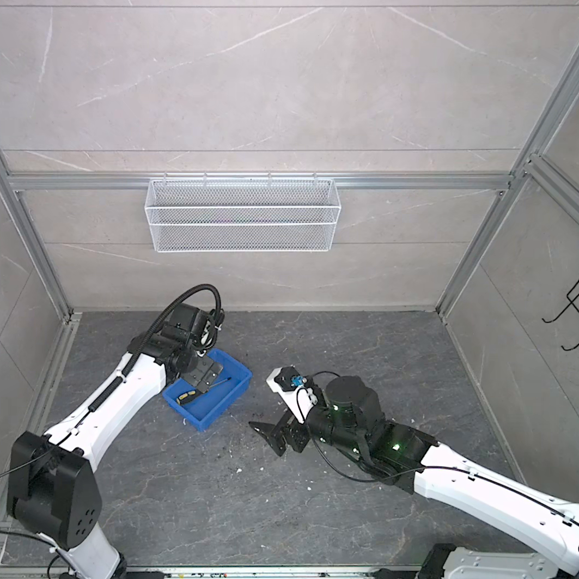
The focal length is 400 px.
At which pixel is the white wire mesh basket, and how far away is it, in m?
(179, 221), 0.959 m
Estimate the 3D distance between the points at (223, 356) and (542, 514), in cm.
73.6
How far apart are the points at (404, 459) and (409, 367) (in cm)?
63.8
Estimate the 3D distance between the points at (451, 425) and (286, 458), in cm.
42.9
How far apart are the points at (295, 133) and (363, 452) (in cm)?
69.1
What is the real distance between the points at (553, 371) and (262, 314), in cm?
72.7
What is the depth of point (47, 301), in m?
1.186
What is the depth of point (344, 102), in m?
0.820
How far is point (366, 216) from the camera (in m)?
1.032
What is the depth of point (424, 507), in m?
0.857
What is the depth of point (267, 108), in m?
0.826
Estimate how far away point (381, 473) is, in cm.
54.8
